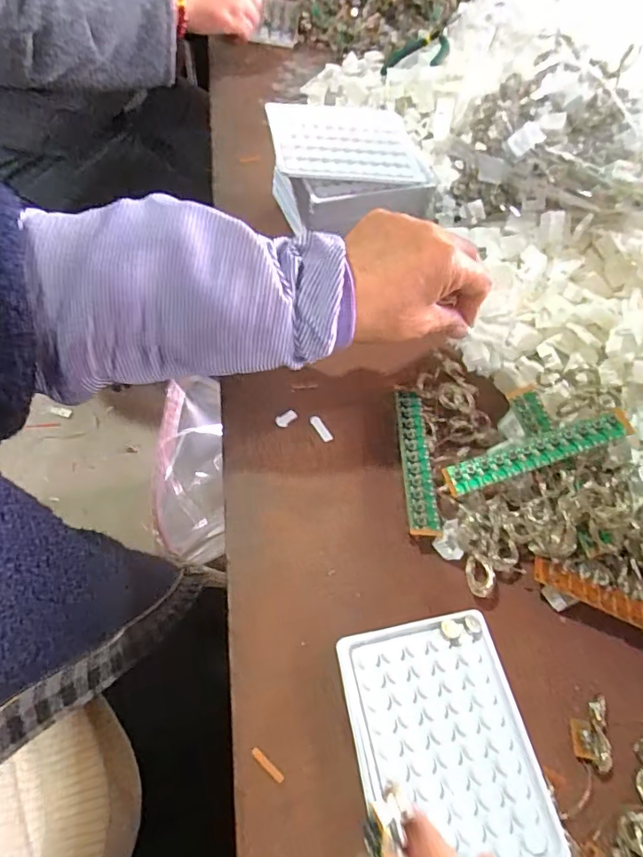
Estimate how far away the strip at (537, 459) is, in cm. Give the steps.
Endpoints: (445, 484), (626, 421)
True size ≈ 13.5 cm
Size in pixels = √((626 − 445)² + (484 − 421)²) = 192 px
Focal length ≈ 510 px
Depth = focal length × true size / size in pixels = 510 × 13.5 / 192 = 35.9 cm
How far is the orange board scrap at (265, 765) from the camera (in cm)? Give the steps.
Endpoints: (252, 749), (283, 783)
True size ≈ 2.5 cm
Size in pixels = √((283 − 252)² + (783 − 749)²) = 46 px
Depth = focal length × true size / size in pixels = 510 × 2.5 / 46 = 27.7 cm
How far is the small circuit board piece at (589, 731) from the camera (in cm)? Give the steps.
Endpoints: (593, 698), (603, 776)
True size ≈ 4.8 cm
Size in pixels = √((603 − 593)² + (776 − 698)²) = 79 px
Depth = focal length × true size / size in pixels = 510 × 4.8 / 79 = 31.0 cm
